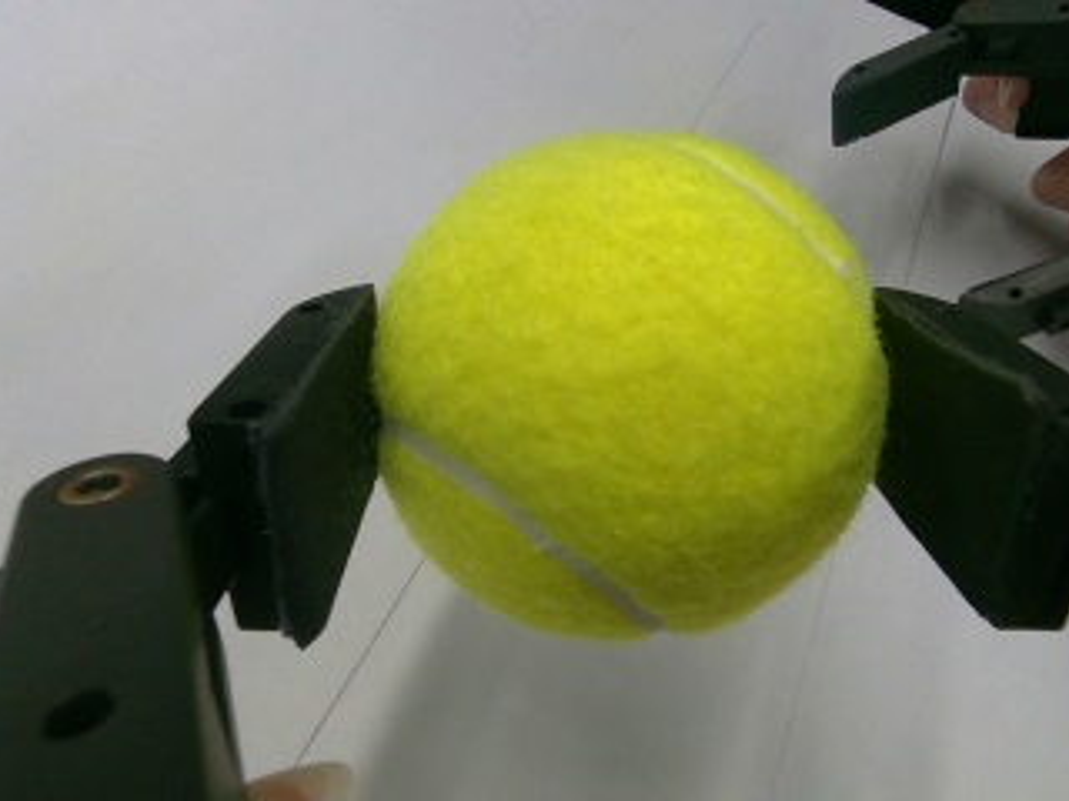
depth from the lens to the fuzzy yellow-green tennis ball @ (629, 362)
7.7 cm

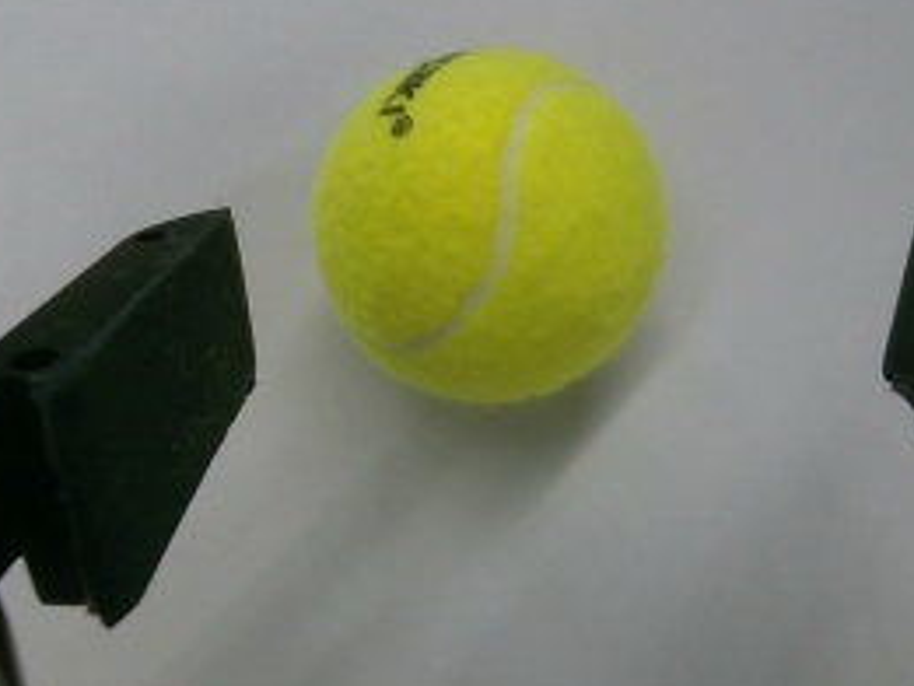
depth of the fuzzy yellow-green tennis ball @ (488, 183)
11.5 cm

